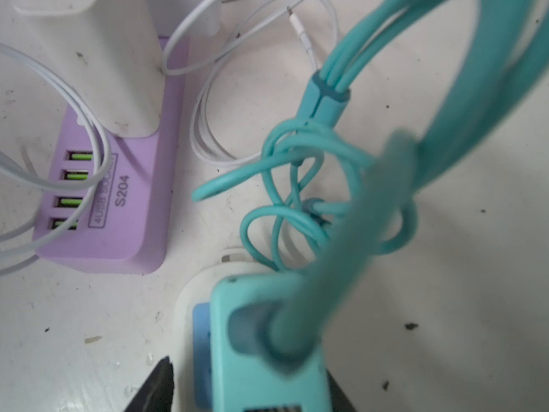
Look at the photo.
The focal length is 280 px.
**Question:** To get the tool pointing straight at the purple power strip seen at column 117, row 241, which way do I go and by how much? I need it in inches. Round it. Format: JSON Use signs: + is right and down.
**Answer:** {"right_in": -2, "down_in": -1}

